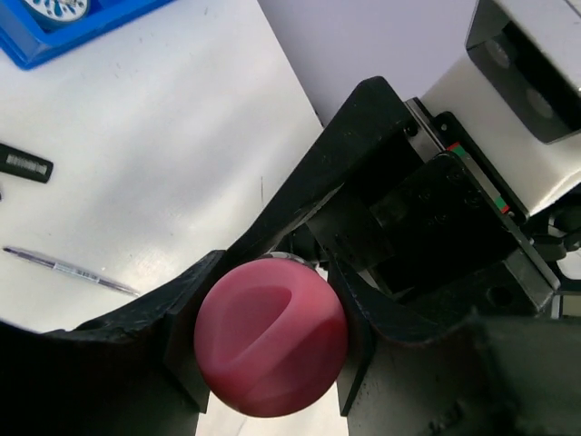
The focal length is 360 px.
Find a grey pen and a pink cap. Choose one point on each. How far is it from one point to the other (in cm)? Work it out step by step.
Grey pen: at (31, 256), depth ~ 35.3 cm
Pink cap: at (270, 331), depth ~ 9.1 cm
Offset in the image plane ~ 25.5 cm
Depth offset = 35.3 - 9.1 = 26.2 cm
Straight-line distance = sqrt(offset in the image plane**2 + depth offset**2) = sqrt(25.5**2 + 26.2**2) = 36.6 cm
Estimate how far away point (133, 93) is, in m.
0.442
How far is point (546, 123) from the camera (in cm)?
10.9
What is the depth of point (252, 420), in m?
0.571
